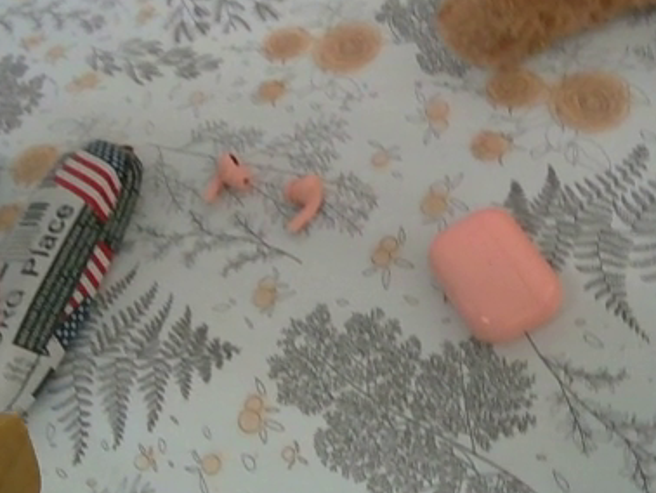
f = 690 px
Prompt: Compare the depth of point (x=113, y=21) and the closed pink case at (x=493, y=273); which is closer to the camera?
A: the closed pink case at (x=493, y=273) B: point (x=113, y=21)
Response: A

Prompt: Would you say point (x=370, y=101) sits under 20 cm away from the camera?
A: No B: Yes
Response: A

Prompt: So how far away from us is point (x=306, y=198) in this picture?
A: 163.8 cm B: 76.1 cm C: 352.6 cm D: 35.4 cm
Response: D

